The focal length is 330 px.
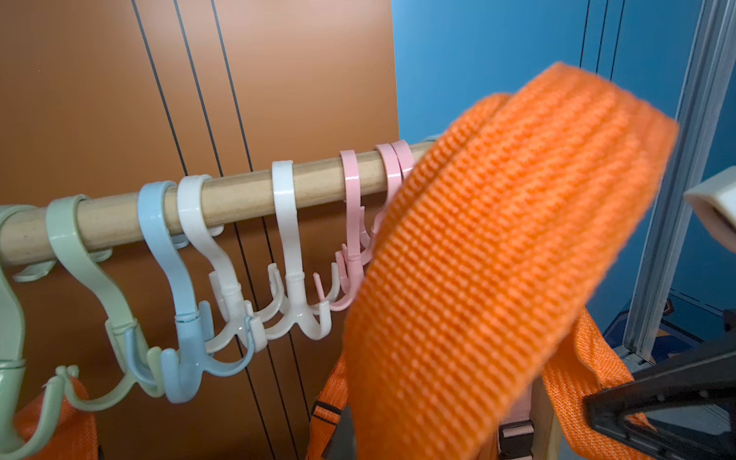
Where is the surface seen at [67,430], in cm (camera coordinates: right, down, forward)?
(-18.7, 11.7, 19.9)

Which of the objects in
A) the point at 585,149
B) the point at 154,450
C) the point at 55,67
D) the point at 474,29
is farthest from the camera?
the point at 154,450

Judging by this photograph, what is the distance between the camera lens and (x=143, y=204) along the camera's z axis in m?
0.188

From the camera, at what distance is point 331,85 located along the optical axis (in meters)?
0.407

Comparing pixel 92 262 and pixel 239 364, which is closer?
pixel 92 262

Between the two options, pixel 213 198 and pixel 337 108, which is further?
pixel 337 108

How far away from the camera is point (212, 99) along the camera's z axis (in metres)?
0.369

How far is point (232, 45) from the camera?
36.0cm

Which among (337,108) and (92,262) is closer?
(92,262)

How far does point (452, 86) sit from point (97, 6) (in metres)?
0.404

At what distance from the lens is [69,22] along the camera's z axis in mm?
311

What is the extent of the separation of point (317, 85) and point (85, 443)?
1.226ft

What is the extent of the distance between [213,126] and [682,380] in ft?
1.415

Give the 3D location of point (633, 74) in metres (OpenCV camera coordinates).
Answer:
(0.454, -0.249, 0.570)

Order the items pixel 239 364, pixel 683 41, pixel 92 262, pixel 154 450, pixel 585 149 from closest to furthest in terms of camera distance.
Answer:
pixel 585 149 → pixel 92 262 → pixel 239 364 → pixel 154 450 → pixel 683 41

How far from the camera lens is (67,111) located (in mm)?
331

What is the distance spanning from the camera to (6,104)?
31.4 cm

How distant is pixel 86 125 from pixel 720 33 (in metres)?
0.932

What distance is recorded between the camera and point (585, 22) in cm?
50.6

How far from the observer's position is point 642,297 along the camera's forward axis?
76.8 cm

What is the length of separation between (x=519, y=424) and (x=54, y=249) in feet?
1.545

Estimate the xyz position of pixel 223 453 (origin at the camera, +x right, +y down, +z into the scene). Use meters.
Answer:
(-0.236, 0.342, 0.525)

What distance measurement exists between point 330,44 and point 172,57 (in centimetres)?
17.2
